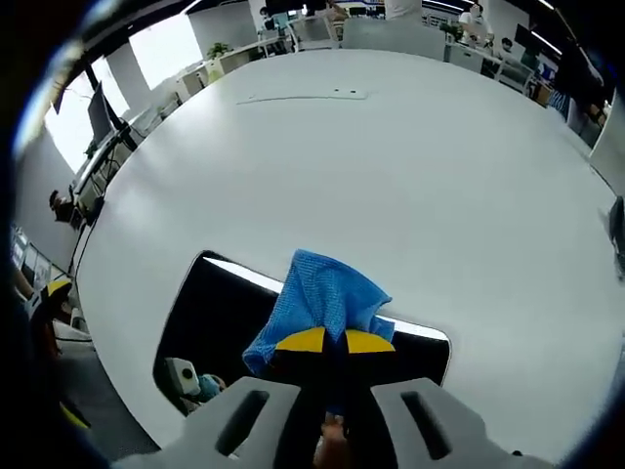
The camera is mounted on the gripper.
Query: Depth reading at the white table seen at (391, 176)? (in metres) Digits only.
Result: 0.198
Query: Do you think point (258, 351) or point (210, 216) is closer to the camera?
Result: point (258, 351)
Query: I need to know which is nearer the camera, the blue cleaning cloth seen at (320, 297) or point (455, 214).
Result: blue cleaning cloth seen at (320, 297)
